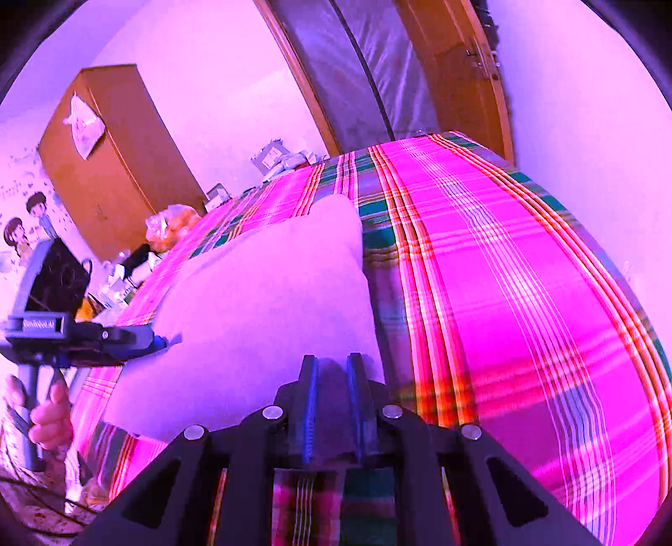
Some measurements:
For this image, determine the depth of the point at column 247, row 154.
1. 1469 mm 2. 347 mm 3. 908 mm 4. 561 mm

1

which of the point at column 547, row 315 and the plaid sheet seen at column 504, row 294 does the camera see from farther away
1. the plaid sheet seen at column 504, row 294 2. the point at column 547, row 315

1

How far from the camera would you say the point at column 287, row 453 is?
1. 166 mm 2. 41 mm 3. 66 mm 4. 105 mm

3

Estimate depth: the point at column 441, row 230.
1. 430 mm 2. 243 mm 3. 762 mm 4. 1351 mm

2

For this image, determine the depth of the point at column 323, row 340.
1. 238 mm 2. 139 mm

2

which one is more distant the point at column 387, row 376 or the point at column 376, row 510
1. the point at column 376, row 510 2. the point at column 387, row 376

2

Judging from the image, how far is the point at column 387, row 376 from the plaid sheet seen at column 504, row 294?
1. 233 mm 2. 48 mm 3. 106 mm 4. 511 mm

3

